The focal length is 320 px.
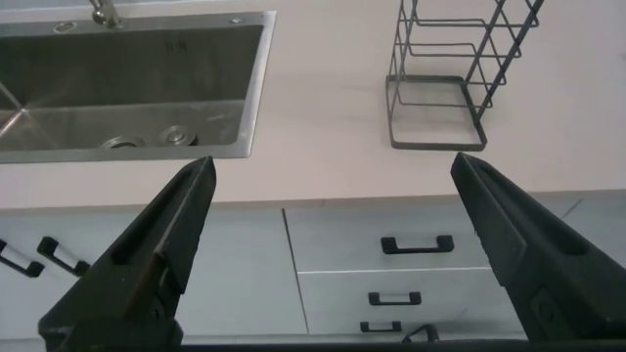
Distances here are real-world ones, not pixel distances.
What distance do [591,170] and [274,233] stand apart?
38.9 cm

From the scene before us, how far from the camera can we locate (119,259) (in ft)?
0.259

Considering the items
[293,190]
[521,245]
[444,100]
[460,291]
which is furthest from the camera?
[460,291]

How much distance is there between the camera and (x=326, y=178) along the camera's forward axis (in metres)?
0.363

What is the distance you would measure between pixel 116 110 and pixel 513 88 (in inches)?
31.16

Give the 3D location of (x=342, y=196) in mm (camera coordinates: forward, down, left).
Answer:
(346, 16, -32)

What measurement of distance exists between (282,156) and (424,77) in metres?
0.263

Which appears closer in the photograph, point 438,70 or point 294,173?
point 294,173

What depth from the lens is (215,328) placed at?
0.802 m

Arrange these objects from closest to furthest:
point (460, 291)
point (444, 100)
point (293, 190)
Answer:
1. point (293, 190)
2. point (444, 100)
3. point (460, 291)

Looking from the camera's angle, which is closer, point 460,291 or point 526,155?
point 526,155

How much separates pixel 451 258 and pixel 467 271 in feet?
0.240

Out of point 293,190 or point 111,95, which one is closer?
point 293,190

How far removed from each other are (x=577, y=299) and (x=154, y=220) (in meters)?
0.106

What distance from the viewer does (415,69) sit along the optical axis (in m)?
0.517

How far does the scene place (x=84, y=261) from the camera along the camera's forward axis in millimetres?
477

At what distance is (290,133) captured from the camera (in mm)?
415

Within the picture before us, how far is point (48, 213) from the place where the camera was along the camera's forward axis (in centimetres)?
35.6

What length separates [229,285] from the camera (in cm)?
56.6

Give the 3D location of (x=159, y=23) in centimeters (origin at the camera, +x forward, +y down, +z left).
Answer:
(65.2, -32.5, 31.6)

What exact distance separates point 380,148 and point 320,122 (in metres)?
0.088

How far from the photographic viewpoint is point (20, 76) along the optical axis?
0.691 m

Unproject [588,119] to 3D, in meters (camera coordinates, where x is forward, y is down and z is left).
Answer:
(0.431, -0.084, -0.377)
